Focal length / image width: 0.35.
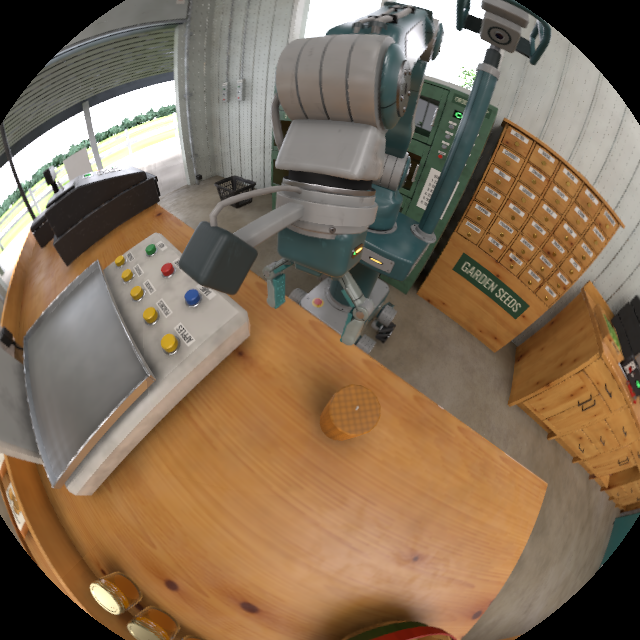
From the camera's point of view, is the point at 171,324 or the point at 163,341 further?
the point at 171,324

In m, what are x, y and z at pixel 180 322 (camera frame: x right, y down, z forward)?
(-0.188, 0.003, 0.265)

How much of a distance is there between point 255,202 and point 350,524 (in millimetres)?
2608

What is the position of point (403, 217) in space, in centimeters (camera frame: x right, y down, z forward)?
(27.8, -34.1, 66.3)

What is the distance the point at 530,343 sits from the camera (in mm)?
1289

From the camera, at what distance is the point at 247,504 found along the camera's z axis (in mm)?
202

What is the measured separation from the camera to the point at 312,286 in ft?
5.111

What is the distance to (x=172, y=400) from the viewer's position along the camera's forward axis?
23.6cm

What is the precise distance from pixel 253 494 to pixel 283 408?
124mm

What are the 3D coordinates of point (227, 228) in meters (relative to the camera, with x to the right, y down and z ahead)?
(-0.857, -0.848, 1.856)

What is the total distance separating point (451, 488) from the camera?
228 mm

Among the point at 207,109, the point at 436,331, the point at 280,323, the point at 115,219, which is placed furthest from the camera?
the point at 207,109

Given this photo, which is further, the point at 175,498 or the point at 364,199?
the point at 175,498

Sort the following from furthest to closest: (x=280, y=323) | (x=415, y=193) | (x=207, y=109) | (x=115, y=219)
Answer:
(x=207, y=109)
(x=415, y=193)
(x=115, y=219)
(x=280, y=323)

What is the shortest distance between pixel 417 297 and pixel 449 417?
148.6cm

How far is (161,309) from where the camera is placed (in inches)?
10.67

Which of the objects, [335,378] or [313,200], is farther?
[335,378]

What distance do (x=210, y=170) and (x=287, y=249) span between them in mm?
3525

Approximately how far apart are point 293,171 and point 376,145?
0.052 metres

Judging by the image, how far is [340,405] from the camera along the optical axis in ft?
0.690

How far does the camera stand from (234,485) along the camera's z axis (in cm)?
21.4

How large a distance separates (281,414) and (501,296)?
1556 mm

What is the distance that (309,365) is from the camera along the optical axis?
12.63 inches
